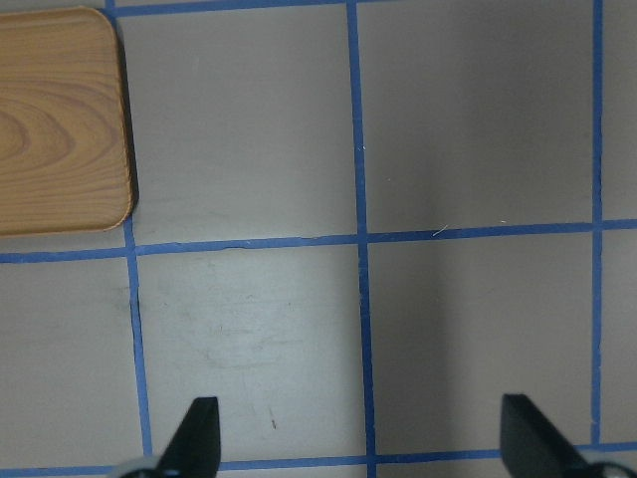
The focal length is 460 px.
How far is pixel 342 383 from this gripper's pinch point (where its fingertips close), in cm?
34.7

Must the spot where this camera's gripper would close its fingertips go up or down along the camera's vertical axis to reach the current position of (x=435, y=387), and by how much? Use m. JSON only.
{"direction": "down", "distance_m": 0.102}

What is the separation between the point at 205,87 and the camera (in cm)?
46.9

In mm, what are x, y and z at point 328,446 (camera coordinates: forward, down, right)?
(499, 226, 7)

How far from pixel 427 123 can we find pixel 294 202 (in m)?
0.16

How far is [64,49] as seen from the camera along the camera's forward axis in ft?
1.52

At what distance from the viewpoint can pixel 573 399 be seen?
491 mm

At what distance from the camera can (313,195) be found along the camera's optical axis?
47.7 cm

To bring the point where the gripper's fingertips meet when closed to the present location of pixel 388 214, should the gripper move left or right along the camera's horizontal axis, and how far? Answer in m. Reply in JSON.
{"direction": "right", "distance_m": 0.056}

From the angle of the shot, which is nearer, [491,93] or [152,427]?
[491,93]

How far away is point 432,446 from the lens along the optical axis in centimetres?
49.8

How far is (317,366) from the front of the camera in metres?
0.49

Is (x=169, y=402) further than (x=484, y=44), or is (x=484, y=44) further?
(x=169, y=402)

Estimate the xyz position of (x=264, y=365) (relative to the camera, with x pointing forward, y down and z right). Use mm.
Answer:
(493, 137, -63)

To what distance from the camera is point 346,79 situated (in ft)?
1.53

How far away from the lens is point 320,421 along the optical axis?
0.50 meters

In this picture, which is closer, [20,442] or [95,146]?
[95,146]

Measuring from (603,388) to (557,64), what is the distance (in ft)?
1.13

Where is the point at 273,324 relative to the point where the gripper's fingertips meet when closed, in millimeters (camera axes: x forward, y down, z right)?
(328, 33, -65)

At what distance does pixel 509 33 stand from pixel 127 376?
20.98 inches

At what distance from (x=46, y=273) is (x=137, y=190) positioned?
5.24 inches

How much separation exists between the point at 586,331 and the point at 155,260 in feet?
1.51

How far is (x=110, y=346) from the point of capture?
19.40 inches

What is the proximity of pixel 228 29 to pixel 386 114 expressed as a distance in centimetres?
18.1

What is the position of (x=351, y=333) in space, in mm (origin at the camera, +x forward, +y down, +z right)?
(488, 101, 31)
